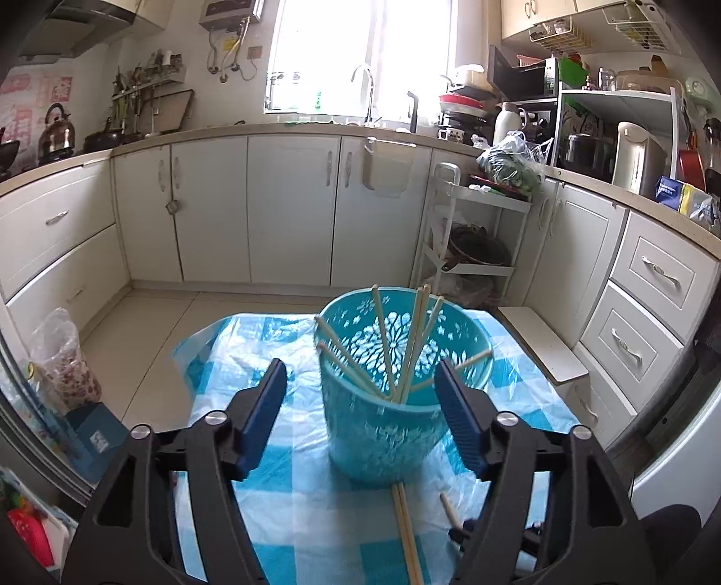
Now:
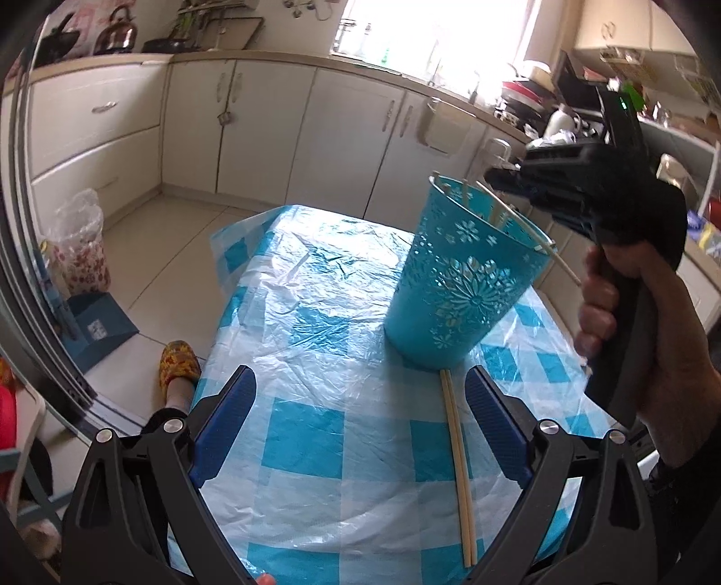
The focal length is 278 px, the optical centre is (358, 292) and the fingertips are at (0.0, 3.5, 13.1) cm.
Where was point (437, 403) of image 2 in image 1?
[389, 520]
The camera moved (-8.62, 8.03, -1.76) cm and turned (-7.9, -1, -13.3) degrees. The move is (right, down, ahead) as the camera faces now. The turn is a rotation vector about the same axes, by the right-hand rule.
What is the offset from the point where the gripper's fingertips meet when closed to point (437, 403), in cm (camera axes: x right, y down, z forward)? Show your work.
Match in image 1: (389, 520)
Lens distortion: too large to triangulate
Estimated depth ≈ 23.3 cm
Right of the camera ≈ 7.3 cm
Down from the camera ≈ 10.1 cm
From the fingertips = (right, down, depth) − fingertips = (7.3, 10.1, 23.3) − (0.0, 3.5, 13.1) = (7.3, 6.6, 10.2) cm
Is that point where the fingertips would close? no
